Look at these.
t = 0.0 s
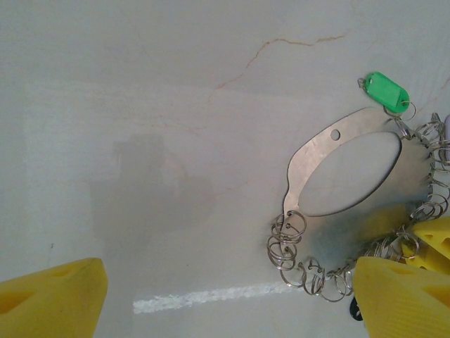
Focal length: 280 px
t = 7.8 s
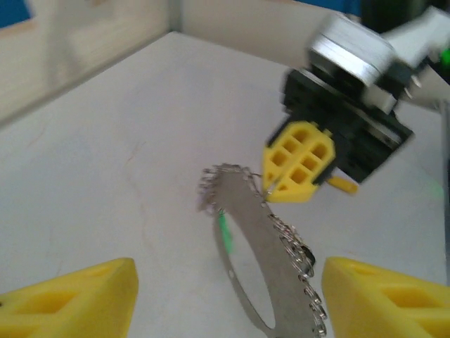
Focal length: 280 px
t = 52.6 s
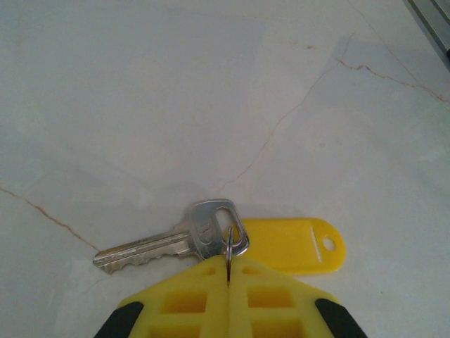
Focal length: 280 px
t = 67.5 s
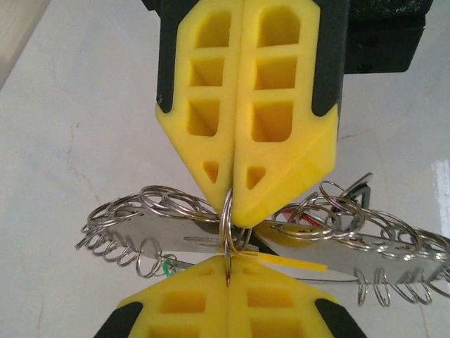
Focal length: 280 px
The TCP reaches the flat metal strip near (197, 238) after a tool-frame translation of 0.5in left, 0.0in up and 0.7in forward.
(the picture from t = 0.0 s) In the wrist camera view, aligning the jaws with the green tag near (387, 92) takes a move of 5.4in right and 1.1in up.
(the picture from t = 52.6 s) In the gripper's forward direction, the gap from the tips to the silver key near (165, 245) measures 0.3in.
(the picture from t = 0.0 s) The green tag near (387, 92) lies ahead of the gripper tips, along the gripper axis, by 6.8in.
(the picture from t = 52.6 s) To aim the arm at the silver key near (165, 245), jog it 0.9in left and 0.2in up.
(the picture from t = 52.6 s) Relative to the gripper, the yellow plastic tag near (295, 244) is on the right.
